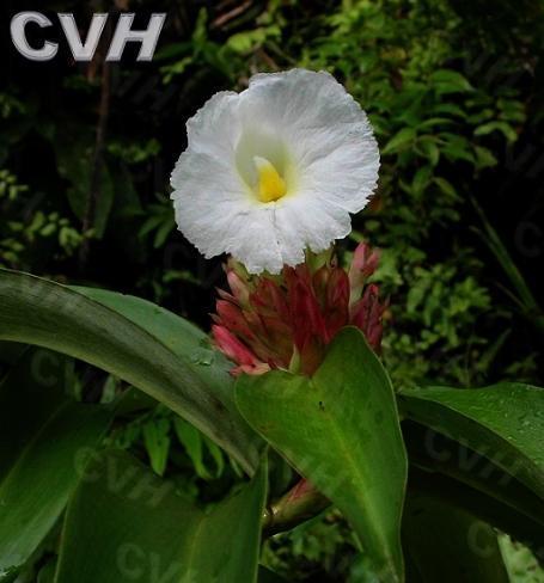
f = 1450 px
Measure the width of the green stem from the image. Answer: Roughly 11 millimeters.
Is the white flower at (274,170) more than 48 millimeters in width? True or false? Answer: True.
Before I do anything, I need to know how wide the green leaf at (157,443) is. Answer: Roughly 14 millimeters.
Which is closer: the green stem, the green leaf at (157,443)? Answer: The green stem.
In this picture, how far from the camera is the white flower at (274,170)? Answer: Roughly 520 millimeters.
